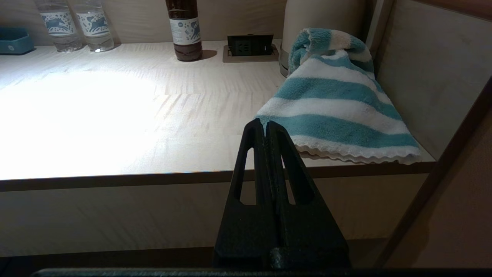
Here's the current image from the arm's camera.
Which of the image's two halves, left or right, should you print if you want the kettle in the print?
right
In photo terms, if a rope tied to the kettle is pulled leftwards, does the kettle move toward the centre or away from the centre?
toward the centre
